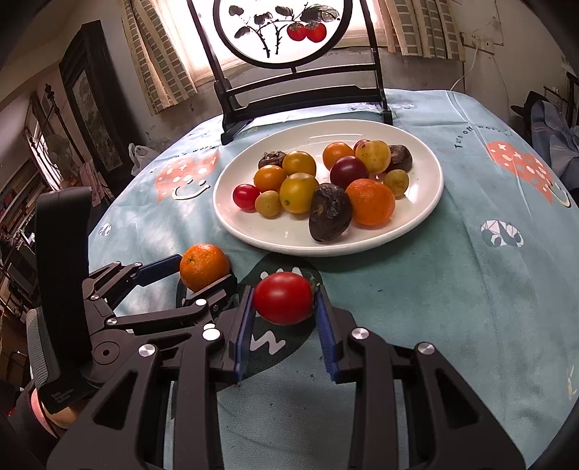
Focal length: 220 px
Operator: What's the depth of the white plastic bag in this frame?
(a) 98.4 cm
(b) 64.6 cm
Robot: a
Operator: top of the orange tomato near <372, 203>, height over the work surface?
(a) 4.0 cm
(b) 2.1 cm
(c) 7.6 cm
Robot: a
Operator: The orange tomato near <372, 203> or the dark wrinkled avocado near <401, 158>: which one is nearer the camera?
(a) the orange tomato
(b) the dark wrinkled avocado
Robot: a
